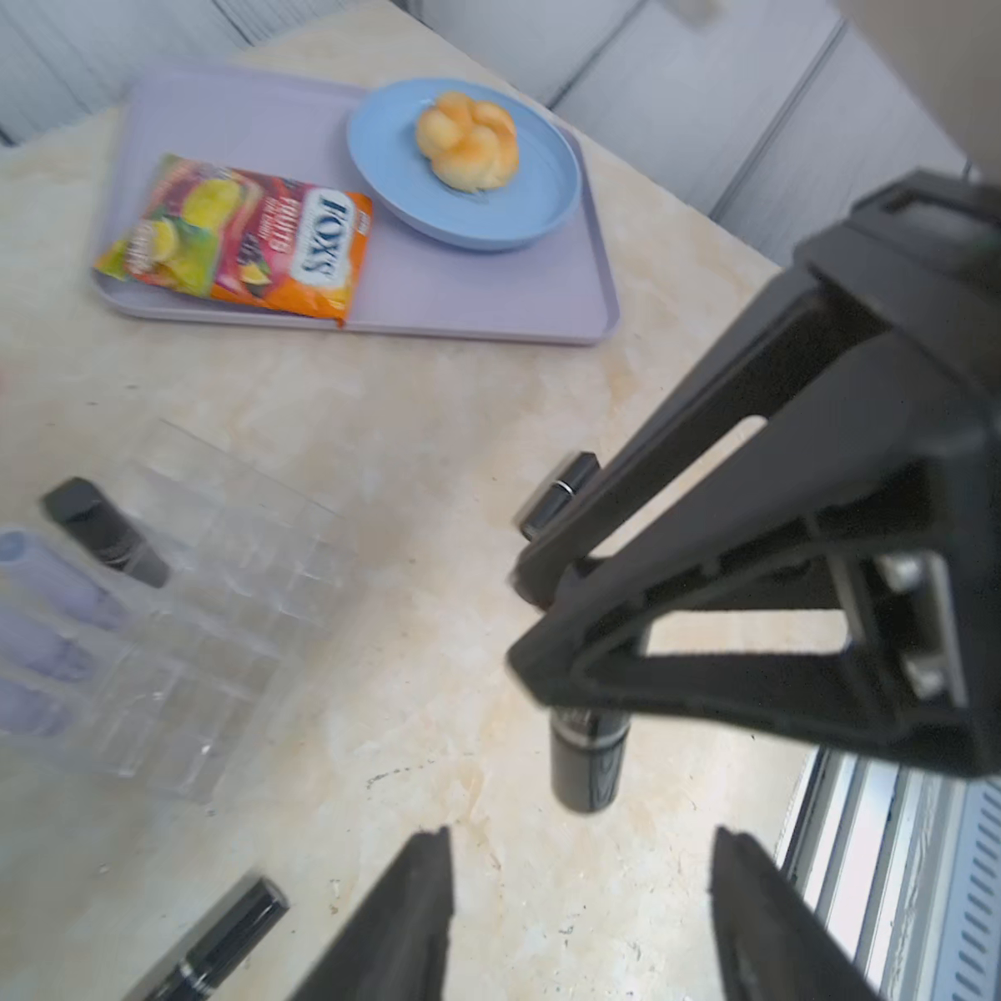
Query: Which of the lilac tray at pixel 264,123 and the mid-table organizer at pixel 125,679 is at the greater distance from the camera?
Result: lilac tray
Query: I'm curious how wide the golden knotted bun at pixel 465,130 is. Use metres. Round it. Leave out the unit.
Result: 0.09
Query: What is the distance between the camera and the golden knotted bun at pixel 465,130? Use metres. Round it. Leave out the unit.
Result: 0.46
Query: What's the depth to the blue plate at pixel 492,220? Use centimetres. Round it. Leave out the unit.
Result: 47
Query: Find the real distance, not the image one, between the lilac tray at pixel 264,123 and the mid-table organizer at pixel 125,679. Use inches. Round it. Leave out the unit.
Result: 17
